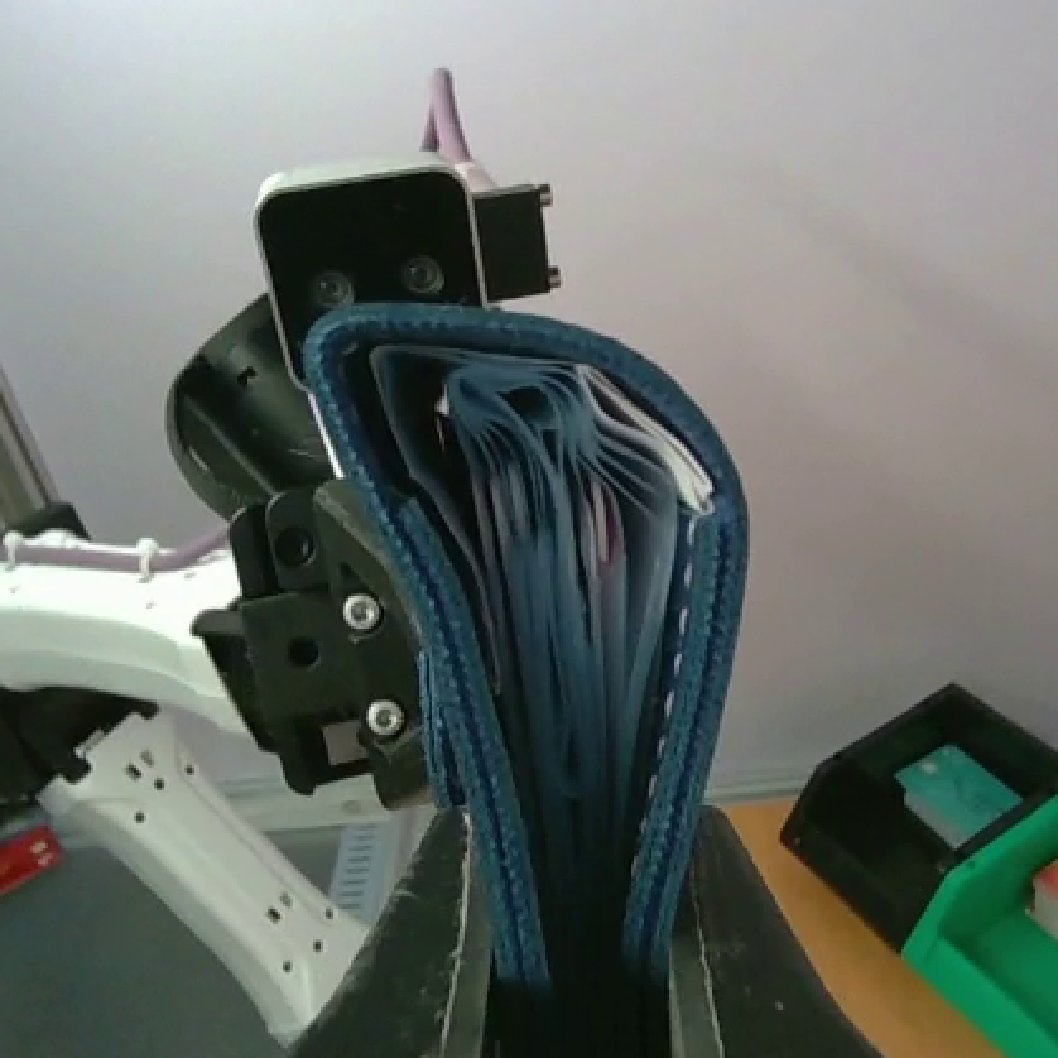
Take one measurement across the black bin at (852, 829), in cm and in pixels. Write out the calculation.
Actual size ≈ 18.5 cm
Edges: (829, 886), (1007, 717)
Size in the image = √((1007 − 829)² + (886 − 717)²) = 245 px
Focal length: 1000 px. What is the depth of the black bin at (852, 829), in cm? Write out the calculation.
Depth = focal length × actual size / size in the image = 1000 × 18.5 / 245 = 75.5 cm
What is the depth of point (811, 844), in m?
0.716
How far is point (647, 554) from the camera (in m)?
0.079
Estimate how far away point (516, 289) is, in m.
0.213
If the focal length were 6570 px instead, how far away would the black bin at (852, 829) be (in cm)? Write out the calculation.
Depth = focal length × actual size / size in the image = 6570 × 18.5 / 245 = 496.1 cm
